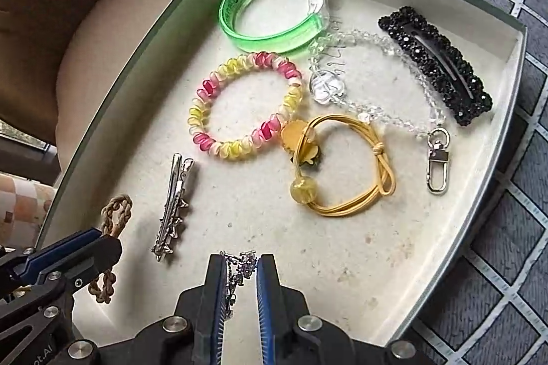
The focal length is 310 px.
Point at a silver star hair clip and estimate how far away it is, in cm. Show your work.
Pixel: (172, 217)
Endpoints: (162, 259), (186, 158)
Span in the image = √((186 − 162)² + (259 − 158)²) = 104 px
Physical span ≈ 6.3 cm
Depth = focal length × physical span / span in the image = 310 × 6.3 / 104 = 18.8 cm
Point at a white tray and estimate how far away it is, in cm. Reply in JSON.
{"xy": [348, 247], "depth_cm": 14.2}
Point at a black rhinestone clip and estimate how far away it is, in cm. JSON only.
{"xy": [435, 64], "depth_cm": 12.9}
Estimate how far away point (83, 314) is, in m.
0.187
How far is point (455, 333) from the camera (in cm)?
11.2
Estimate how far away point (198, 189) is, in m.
0.181
